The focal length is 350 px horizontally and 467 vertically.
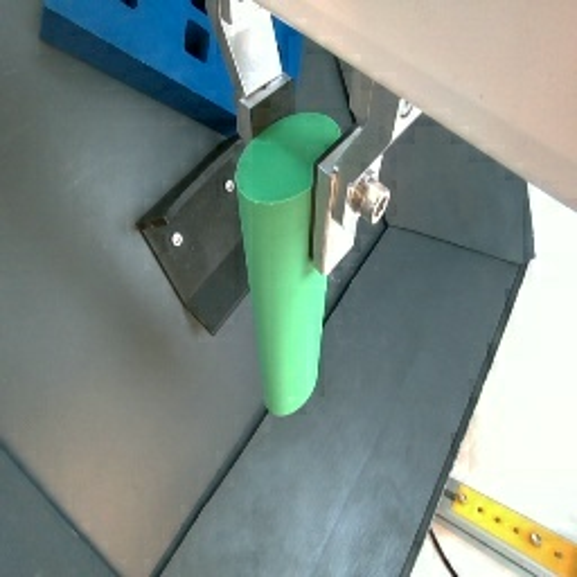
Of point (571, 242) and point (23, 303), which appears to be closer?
point (23, 303)

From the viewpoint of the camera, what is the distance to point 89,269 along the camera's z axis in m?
0.311

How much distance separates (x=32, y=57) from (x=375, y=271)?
44.4 cm

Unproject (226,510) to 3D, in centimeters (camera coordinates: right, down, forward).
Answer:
(-6.1, 18.4, 38.6)

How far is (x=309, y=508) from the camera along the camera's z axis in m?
0.398

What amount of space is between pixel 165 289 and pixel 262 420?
0.579 feet

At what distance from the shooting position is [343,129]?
0.510 meters

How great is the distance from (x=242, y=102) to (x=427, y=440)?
422 mm

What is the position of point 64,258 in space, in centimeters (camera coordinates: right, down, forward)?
(-18.6, -1.9, 29.9)

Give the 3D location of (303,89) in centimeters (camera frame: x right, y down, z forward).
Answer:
(2.8, -19.6, 45.9)

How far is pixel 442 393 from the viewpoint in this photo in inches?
18.64

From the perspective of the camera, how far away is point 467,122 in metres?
0.069

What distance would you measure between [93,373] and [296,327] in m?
0.236

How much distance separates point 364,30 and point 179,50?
0.904 ft

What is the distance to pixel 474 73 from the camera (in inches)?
2.56

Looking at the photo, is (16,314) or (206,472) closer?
(16,314)

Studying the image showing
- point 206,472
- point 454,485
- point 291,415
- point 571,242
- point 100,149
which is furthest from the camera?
point 571,242

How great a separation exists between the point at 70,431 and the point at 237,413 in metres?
0.174

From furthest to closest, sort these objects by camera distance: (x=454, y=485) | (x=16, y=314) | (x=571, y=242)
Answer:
1. (x=571, y=242)
2. (x=454, y=485)
3. (x=16, y=314)

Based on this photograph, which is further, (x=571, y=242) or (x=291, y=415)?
(x=571, y=242)

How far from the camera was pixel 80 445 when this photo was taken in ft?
1.024

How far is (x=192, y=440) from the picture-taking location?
0.382m

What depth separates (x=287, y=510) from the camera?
39.4cm
